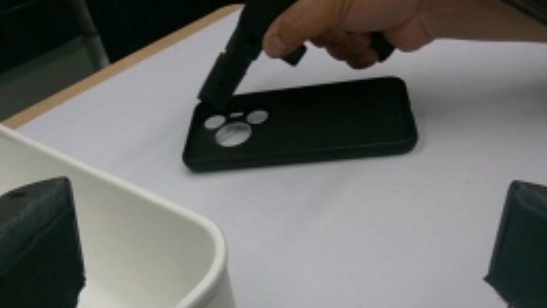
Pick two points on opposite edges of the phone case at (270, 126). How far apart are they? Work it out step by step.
Actual span ≈ 17.0 cm
Opposite edges: (189, 134), (412, 113)
Span in pixels = √((412 - 189)² + (134 - 113)²) = 224 px
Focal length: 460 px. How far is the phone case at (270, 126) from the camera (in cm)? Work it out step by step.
Distance = focal length · actual span / span in pixels = 460 · 17.0 / 224 = 34.9 cm
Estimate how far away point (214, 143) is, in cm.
35.0
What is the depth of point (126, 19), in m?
2.343
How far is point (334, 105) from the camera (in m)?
0.356
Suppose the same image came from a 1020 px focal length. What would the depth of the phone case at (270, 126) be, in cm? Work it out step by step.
Distance = focal length · actual span / span in pixels = 1020 · 17.0 / 224 = 77.4 cm
